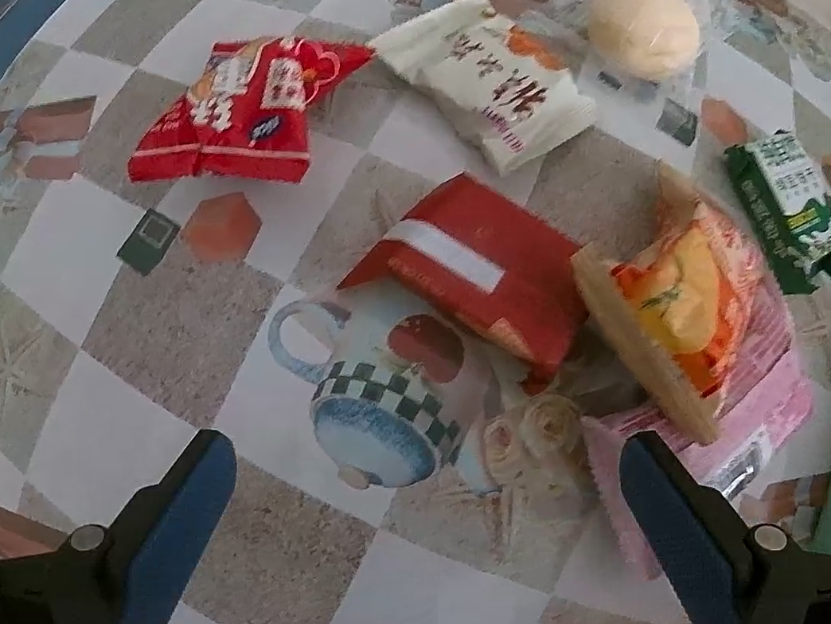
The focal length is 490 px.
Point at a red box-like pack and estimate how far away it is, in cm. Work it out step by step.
Position in the image: (475, 270)
Edge pixels: (455, 318), (507, 199)
Span in the image = √((507 − 455)² + (318 − 199)²) = 130 px
True span ≈ 4.2 cm
Distance = focal length × true span ÷ span in the image = 490 × 4.2 ÷ 130 = 15.8 cm
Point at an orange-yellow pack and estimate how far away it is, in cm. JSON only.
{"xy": [674, 310], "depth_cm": 12.1}
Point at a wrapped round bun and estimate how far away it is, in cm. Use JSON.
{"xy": [642, 27], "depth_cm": 17.9}
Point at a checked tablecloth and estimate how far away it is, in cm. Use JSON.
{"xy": [308, 549], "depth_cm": 14.5}
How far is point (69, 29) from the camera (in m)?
0.204
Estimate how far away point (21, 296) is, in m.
0.160
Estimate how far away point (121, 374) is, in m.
0.156
